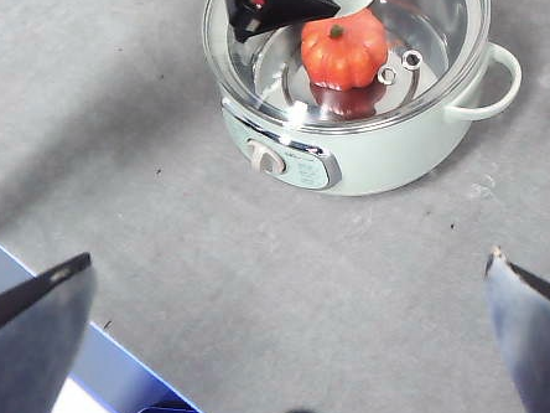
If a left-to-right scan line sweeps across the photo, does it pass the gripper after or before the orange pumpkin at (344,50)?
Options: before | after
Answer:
before
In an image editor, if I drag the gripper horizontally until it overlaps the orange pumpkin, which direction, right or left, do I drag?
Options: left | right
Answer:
right
